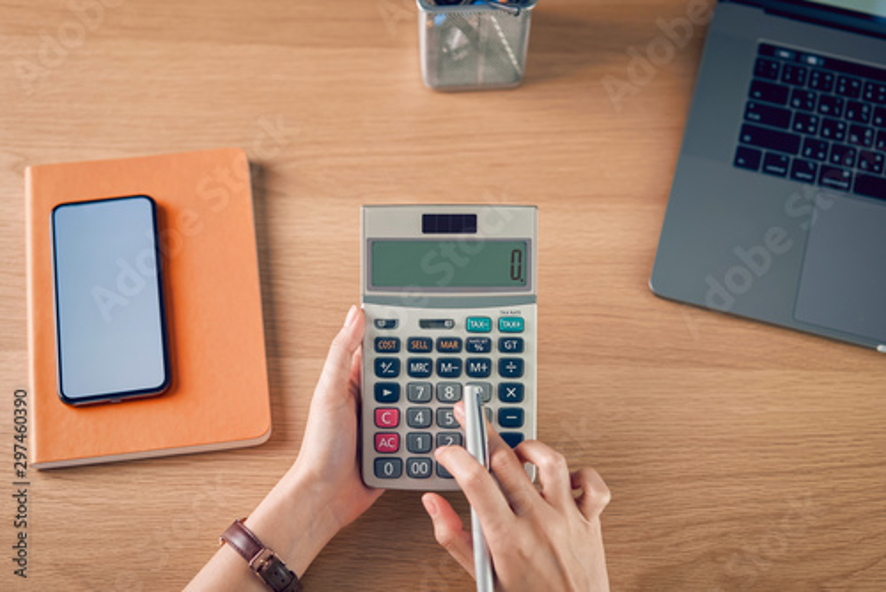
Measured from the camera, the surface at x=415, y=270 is 0.677 meters away.
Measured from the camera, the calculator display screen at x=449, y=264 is 0.678 meters away.
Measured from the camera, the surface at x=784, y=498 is 0.686 meters away.
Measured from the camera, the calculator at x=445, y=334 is 0.674 meters away.
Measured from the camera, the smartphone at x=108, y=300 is 0.692 meters away.
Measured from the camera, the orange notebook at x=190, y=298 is 0.703 meters away.
